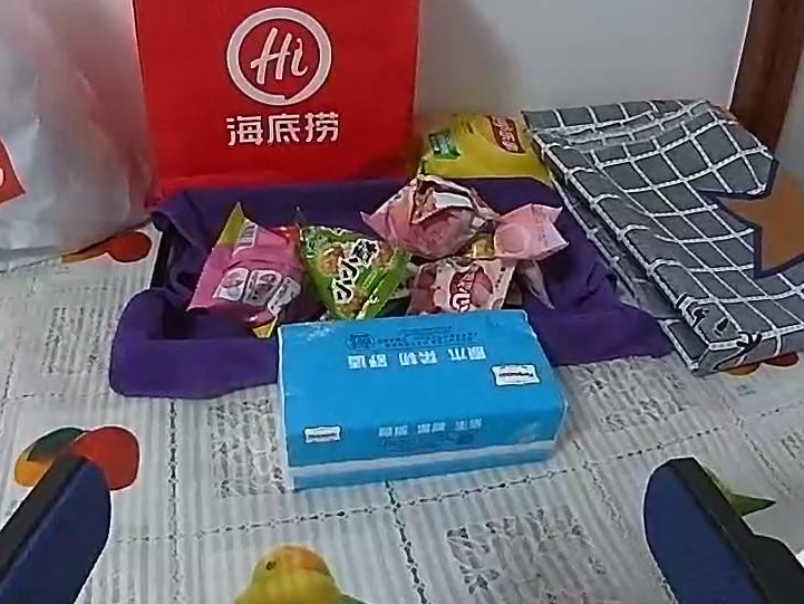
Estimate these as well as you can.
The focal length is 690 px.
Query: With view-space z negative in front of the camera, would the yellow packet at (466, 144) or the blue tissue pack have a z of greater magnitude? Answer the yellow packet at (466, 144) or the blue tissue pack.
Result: the yellow packet
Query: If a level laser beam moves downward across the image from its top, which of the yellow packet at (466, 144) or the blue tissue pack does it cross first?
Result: the yellow packet
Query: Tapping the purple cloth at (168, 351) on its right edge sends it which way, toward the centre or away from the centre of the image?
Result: away from the centre
